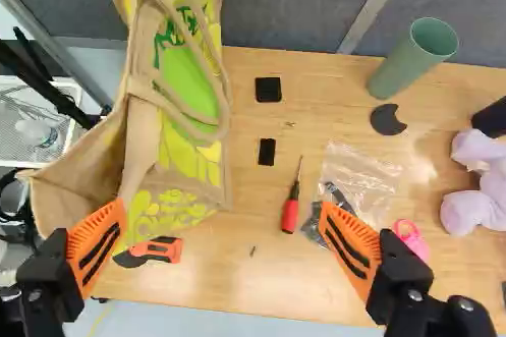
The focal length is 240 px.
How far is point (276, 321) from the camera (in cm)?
100.1
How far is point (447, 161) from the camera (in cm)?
52.9
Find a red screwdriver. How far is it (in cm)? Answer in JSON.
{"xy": [291, 209], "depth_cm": 47.9}
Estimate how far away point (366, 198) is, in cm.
50.4
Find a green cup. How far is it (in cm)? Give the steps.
Location: (413, 57)
Edge pixels: (398, 42), (420, 75)
Size in the image = sqrt((420 - 398)^2 + (75 - 42)^2) = 40 px
Physical size: about 7.6 cm
Depth = focal length * physical size / size in the image = 240 * 7.6 / 40 = 45.6 cm
